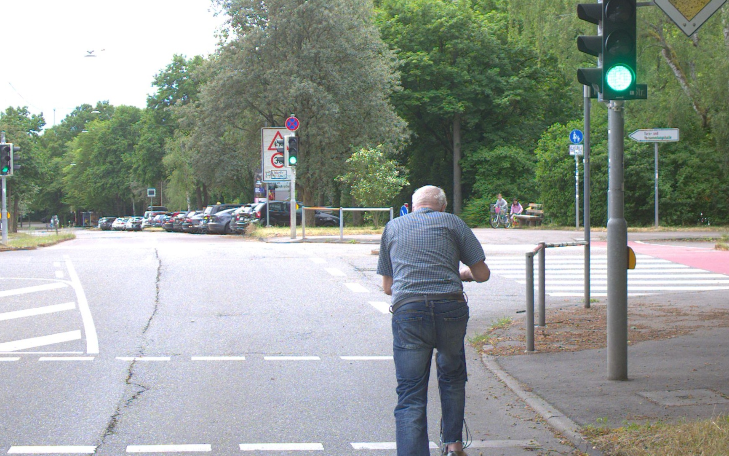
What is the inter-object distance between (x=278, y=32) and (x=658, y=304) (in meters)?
32.9

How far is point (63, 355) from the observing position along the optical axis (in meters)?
13.8

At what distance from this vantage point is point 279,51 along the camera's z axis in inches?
2041

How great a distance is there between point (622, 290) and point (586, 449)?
1397cm

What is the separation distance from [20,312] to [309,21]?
3341 cm

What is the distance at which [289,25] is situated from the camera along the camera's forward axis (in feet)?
165

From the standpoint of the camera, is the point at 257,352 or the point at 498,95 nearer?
the point at 257,352

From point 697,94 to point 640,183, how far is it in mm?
3170

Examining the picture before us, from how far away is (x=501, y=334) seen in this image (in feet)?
53.3

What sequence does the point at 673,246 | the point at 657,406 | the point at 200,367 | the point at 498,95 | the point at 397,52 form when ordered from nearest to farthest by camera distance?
the point at 657,406
the point at 200,367
the point at 673,246
the point at 397,52
the point at 498,95

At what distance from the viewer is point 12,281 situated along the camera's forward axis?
76.1 ft

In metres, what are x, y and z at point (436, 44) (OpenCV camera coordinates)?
(3.00, -7.65, 60.58)

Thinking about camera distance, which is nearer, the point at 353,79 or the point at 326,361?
the point at 326,361

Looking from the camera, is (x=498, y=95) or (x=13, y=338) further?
(x=498, y=95)

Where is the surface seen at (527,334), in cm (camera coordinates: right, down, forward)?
(180, 117, 1598)

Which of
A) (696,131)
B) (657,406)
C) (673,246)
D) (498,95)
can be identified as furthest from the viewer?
(498,95)

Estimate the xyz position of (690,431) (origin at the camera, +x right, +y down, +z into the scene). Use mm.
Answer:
(1928, 1194, 8543)

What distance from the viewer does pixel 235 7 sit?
53.2 meters

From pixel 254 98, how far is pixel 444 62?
11.1m

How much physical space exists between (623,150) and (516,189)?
20.8 m

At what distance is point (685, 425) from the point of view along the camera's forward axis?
9.42 meters

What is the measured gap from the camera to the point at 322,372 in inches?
503

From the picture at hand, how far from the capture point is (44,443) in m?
9.08
